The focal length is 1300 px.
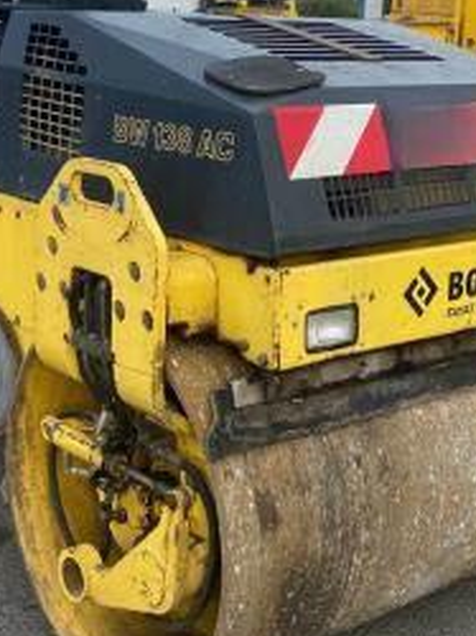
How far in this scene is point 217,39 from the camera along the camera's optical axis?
3.22 meters

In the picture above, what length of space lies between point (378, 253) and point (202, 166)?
45cm

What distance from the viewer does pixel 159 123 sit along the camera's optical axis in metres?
2.93

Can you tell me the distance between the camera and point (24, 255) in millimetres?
3323

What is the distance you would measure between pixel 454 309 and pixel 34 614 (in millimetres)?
1405

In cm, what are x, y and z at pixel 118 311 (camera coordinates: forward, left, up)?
(282, 26, 1)

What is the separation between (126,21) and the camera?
127 inches

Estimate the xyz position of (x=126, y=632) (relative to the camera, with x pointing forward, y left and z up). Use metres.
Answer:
(3.26, 0.28, -0.77)

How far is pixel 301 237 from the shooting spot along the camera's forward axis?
8.96 ft

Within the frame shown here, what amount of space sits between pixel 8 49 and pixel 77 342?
92 centimetres

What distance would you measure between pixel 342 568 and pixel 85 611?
0.70 metres

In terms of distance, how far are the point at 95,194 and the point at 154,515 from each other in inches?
31.3

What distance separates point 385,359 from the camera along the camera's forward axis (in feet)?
10.00

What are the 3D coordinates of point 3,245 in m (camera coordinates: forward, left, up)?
(3.42, 0.62, 0.19)

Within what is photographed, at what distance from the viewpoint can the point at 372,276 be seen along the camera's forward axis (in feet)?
9.38

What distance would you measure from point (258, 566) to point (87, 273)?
76 cm

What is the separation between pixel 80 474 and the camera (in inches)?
126

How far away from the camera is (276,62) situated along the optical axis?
2915mm
